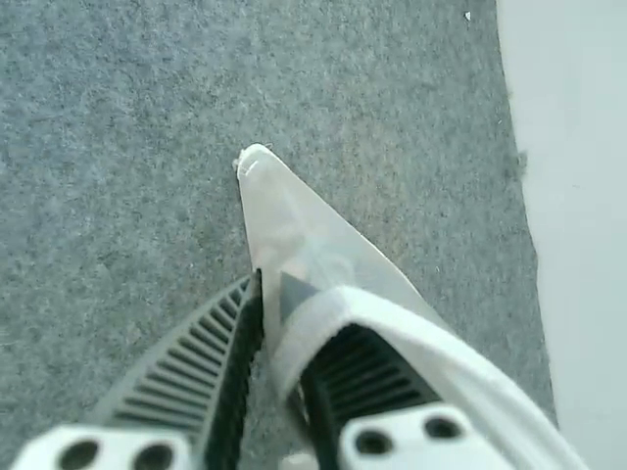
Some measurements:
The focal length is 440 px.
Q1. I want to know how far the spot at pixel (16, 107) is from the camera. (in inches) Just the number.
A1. 8.4

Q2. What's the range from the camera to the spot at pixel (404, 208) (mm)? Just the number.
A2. 336

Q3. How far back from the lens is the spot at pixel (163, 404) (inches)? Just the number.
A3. 3.2

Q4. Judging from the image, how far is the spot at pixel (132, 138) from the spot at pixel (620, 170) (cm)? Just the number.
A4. 39.1

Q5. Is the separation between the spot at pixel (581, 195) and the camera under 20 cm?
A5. No.

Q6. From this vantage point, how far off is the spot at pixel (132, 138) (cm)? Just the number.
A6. 23.8

